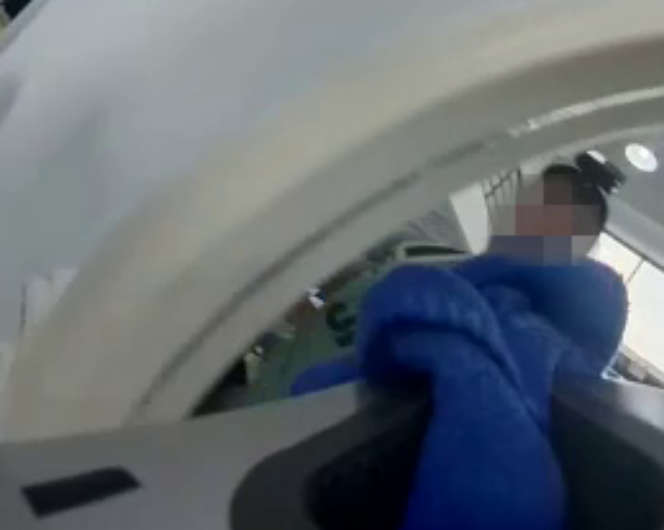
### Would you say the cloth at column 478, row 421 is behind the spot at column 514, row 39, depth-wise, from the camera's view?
no

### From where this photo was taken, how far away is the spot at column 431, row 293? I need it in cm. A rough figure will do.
9 centimeters from the camera.

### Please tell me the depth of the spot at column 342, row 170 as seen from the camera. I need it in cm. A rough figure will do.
Approximately 14 centimeters.

